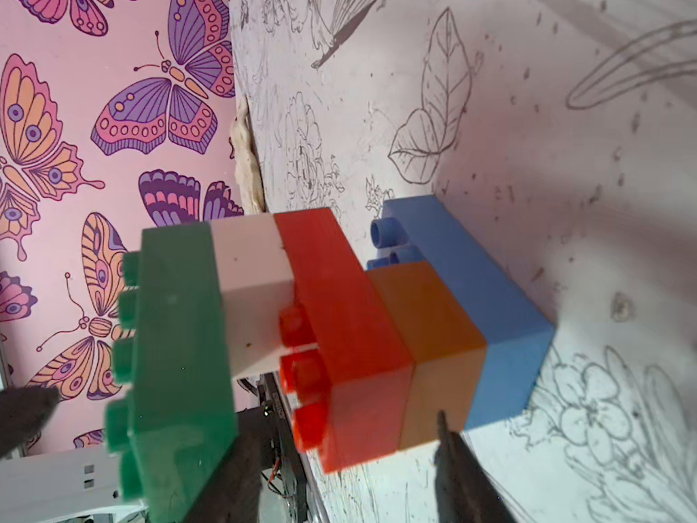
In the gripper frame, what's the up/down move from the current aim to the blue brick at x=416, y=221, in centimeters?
Up: 1.5 cm.

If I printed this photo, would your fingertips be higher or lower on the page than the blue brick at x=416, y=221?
Lower.

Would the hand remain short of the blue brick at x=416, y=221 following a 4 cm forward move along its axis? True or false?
True.

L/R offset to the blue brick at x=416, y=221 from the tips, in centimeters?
Right: 2.2 cm.

